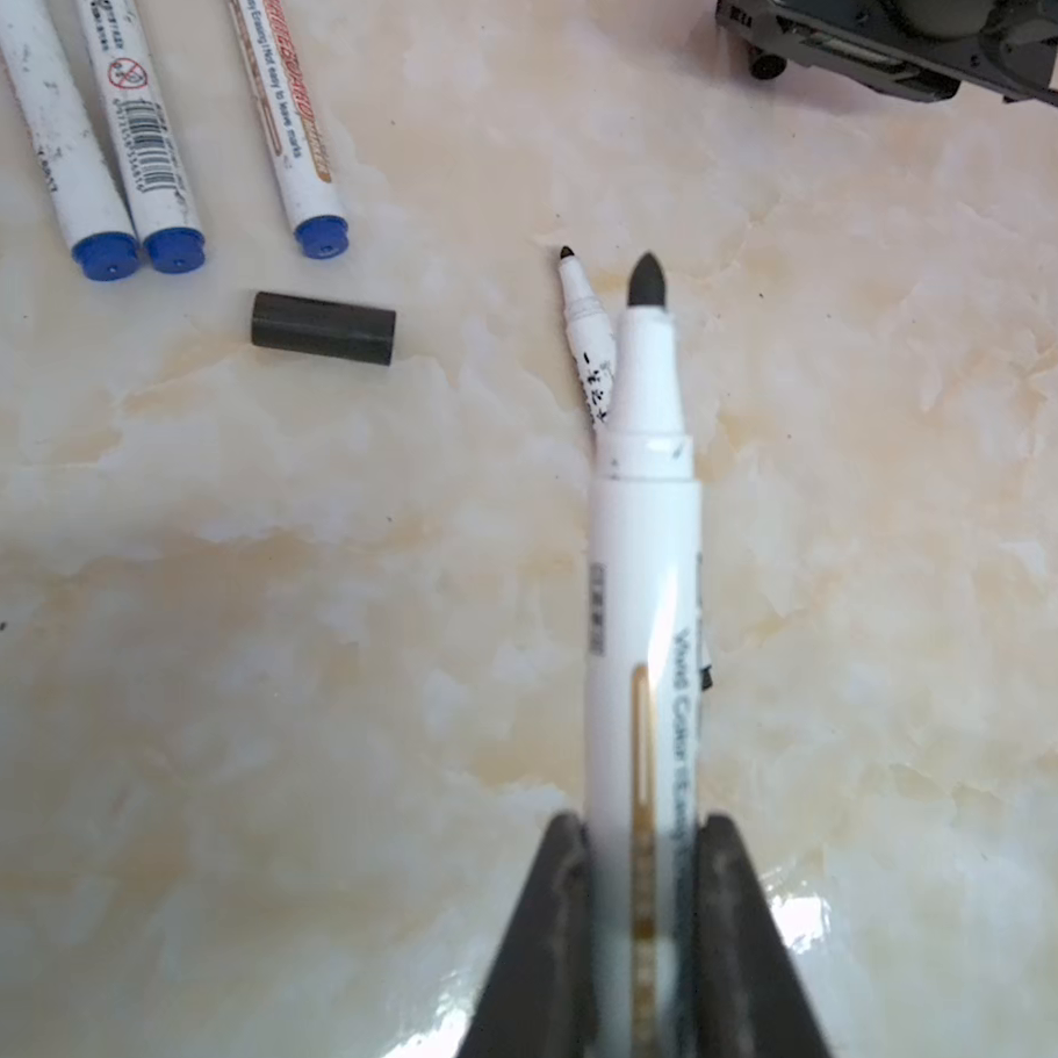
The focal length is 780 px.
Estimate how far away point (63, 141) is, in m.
0.19
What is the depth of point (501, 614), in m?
0.20
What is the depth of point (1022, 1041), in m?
0.23
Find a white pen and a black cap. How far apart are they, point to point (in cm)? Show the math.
White pen: at (645, 930), depth ≈ 7.4 cm
Black cap: at (304, 325), depth ≈ 19.6 cm
Offset across the image ≈ 10.7 cm
Depth offset = 19.6 - 7.4 = 12.2 cm
Straight-line distance = √(offset across the image² + depth offset²) = √(10.7² + 12.2²) = 16.2 cm
